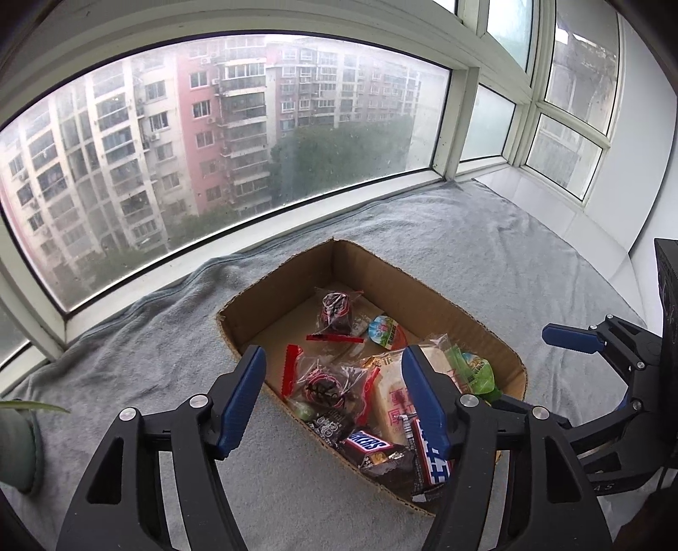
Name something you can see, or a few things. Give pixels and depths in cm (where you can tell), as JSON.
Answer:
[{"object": "wrapped toast bread pack", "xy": [389, 398], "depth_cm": 19.1}, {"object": "open cardboard box", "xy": [276, 292], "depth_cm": 26.4}, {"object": "bare white ledge", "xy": [563, 212]}]

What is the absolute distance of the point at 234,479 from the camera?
16.4 centimetres

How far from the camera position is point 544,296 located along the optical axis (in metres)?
0.339

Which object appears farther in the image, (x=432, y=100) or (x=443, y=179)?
(x=443, y=179)

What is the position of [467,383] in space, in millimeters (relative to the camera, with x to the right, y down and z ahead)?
(121, 92, 203)

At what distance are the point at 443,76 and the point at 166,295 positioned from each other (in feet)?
2.242

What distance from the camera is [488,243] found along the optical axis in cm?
42.4

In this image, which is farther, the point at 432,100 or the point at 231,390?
the point at 432,100

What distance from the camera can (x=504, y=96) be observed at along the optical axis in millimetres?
617

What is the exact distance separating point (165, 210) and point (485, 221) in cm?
58.2

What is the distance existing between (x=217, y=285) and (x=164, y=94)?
0.811 feet

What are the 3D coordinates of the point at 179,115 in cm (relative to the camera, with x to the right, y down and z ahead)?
(-17.7, -19.2, 21.4)

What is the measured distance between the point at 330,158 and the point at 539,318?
424mm

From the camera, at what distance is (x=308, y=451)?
19.0cm

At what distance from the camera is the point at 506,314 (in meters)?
0.307

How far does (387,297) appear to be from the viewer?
0.944 ft

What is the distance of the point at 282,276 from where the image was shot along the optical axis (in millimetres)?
261

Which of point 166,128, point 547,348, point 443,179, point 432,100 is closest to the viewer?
point 166,128
